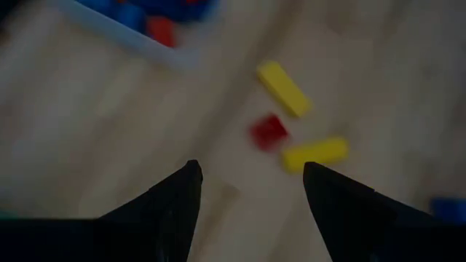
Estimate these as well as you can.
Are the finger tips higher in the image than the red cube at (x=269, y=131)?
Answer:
no
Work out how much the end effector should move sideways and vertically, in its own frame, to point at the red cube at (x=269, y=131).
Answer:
26 mm right and 30 mm down
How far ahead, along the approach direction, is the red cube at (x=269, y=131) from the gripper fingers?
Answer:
143 mm
